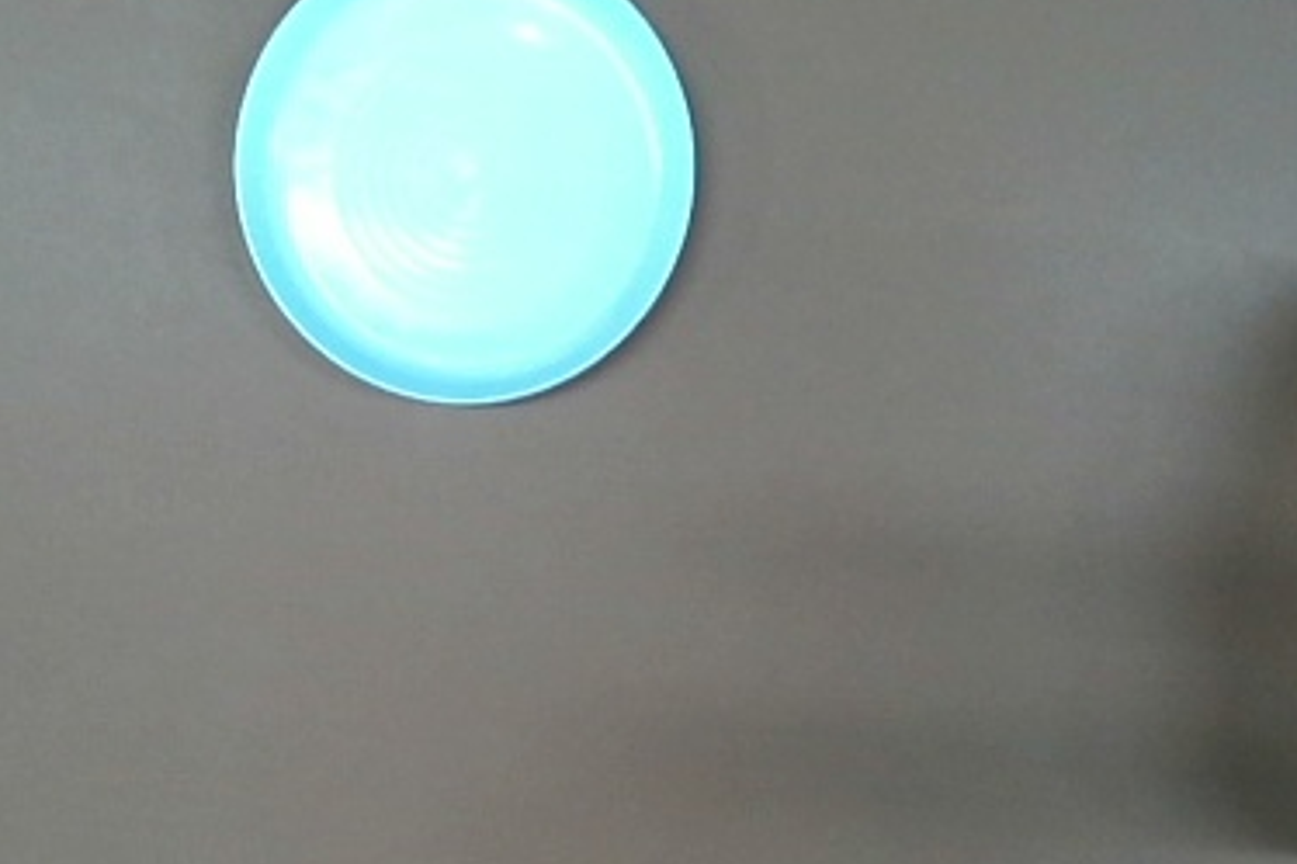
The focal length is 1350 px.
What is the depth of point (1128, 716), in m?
0.586
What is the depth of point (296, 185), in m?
0.550
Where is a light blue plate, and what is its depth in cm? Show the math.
Position in the image: (462, 133)
Edge pixels: (237, 166), (691, 166)
Size in pixels = 691 - 237 = 454 px
True size ≈ 18.4 cm
Depth = focal length * true size / size in pixels = 1350 * 18.4 / 454 = 54.7 cm
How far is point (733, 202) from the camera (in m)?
0.556
